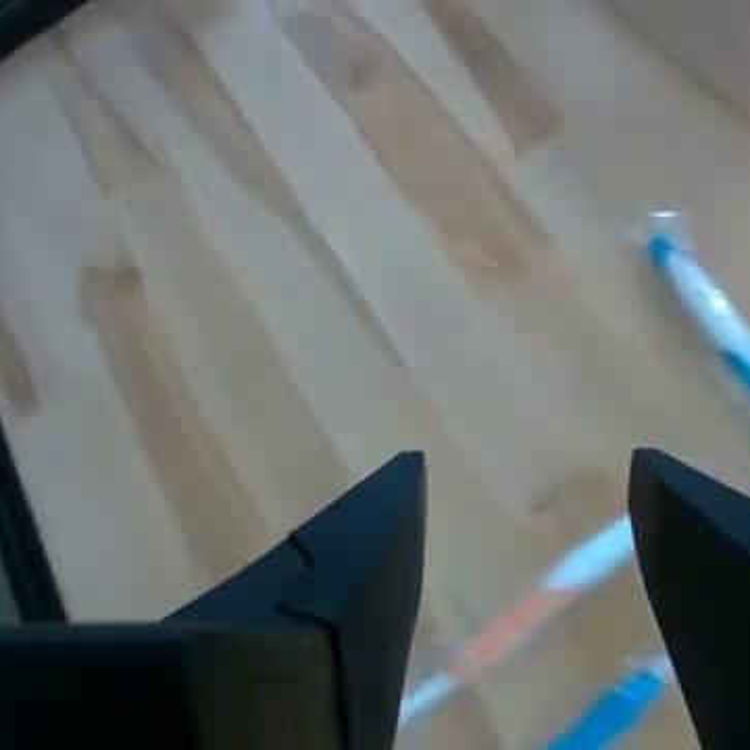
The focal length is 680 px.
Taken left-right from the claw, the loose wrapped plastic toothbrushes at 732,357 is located 3.5 inches right.
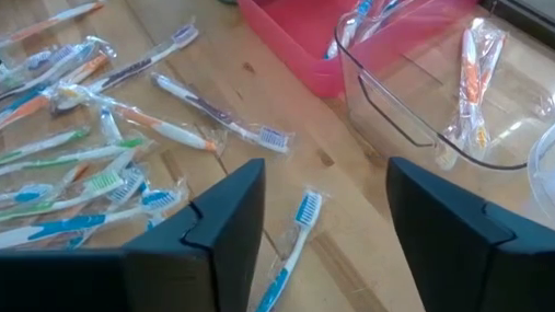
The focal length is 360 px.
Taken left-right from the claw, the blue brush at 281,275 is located 1.0 inches left.
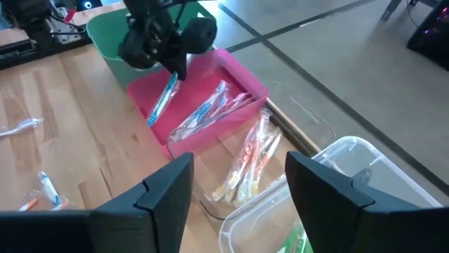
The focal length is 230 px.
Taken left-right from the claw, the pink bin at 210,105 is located 1.6 inches left.
